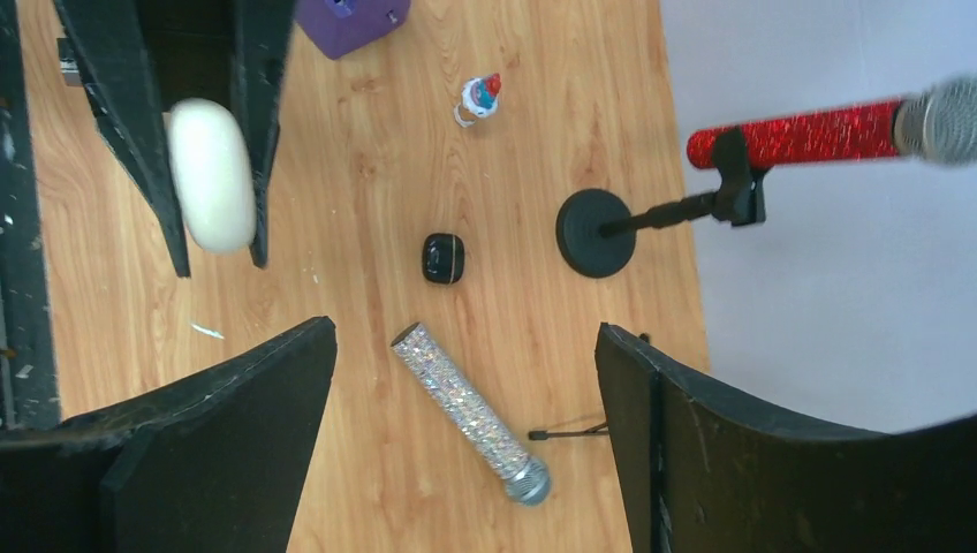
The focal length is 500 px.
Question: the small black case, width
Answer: 4.5 centimeters

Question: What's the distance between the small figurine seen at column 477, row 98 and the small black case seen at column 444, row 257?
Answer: 16.6 centimeters

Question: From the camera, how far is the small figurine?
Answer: 50.4 centimeters

